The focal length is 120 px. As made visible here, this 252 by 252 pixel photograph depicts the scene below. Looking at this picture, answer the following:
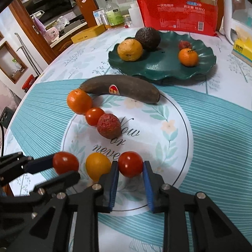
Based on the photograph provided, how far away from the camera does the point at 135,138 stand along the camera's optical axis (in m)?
0.155

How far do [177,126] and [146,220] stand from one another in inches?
4.93

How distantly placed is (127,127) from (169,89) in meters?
0.093

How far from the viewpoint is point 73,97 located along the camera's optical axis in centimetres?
17.0

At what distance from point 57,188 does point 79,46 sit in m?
0.585

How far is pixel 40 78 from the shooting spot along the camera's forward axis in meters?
0.414

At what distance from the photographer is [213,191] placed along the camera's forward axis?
95 mm

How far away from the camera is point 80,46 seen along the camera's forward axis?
0.439m

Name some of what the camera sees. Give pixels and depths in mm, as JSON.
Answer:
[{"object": "tomato", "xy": [130, 164], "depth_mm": 108}]

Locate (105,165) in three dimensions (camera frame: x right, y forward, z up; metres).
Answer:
(-0.023, 0.121, -0.042)

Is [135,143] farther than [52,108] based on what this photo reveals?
No

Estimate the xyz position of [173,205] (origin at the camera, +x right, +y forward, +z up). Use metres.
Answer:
(0.028, 0.055, -0.047)

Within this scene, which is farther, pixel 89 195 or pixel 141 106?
pixel 141 106

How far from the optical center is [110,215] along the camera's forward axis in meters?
0.114

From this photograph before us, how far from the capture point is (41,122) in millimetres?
236

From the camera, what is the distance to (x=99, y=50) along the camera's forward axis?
0.335 metres

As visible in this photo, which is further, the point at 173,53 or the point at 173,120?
the point at 173,53

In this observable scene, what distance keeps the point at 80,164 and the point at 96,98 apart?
0.118m
